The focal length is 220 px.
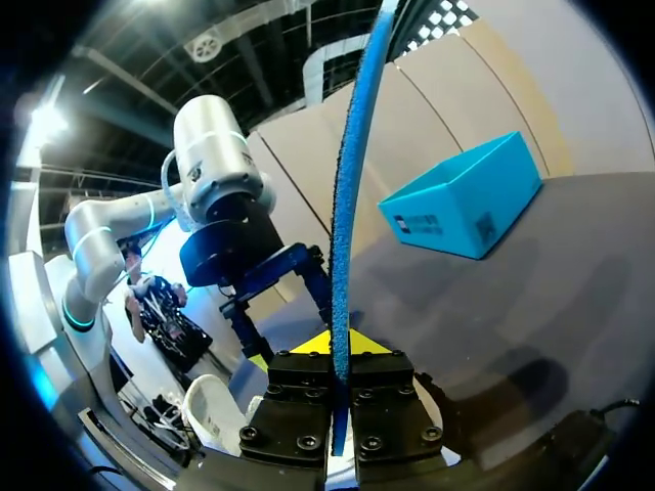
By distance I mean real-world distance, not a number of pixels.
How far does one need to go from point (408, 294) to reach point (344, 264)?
33.5 cm

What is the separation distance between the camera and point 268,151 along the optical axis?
4.836 ft

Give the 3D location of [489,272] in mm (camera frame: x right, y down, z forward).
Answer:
(223, 32, 270)

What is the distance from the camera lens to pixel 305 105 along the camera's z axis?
192.86 inches

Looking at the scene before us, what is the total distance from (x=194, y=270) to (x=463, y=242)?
38.1cm

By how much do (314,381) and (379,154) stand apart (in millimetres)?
1896

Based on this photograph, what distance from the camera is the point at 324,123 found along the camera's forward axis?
5.368 feet

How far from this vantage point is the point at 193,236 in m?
0.132

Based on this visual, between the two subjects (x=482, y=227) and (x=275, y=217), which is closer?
(x=482, y=227)

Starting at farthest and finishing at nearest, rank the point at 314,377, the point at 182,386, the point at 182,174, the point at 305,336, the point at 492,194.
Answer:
1. the point at 182,386
2. the point at 305,336
3. the point at 492,194
4. the point at 182,174
5. the point at 314,377

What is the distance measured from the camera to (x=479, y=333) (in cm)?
19.7

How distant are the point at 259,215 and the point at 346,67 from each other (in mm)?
6279

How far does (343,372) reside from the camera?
0.080 meters

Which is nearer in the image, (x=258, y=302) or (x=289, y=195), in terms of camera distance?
(x=289, y=195)

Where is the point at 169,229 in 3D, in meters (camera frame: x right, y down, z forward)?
(-1.655, -0.210, 1.570)

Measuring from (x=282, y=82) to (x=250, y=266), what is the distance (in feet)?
18.534

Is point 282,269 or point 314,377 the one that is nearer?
point 314,377

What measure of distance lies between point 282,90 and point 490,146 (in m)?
5.621

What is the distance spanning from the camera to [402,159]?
1.694 m

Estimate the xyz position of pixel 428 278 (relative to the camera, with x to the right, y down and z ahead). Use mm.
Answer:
(162, 51, 382)

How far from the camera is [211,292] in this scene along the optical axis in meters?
1.758

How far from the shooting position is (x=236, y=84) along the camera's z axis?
319.9cm

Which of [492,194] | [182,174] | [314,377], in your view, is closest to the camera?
[314,377]
